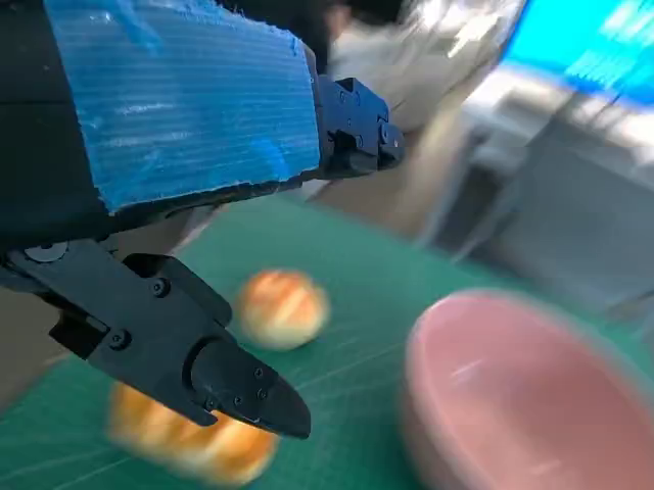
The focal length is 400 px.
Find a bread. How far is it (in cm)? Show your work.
Pixel: (282, 306)
Opposite edges: (283, 271), (283, 349)
Size in the image = 349 - 271 = 78 px
Real size: about 6.9 cm
Distance from the camera = focal length * real size / size in the image = 400 * 6.9 / 78 = 35.4 cm
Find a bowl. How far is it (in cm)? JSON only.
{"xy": [514, 403], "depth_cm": 34.7}
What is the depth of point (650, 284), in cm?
100.2
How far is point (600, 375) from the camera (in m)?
0.324
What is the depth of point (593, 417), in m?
0.317
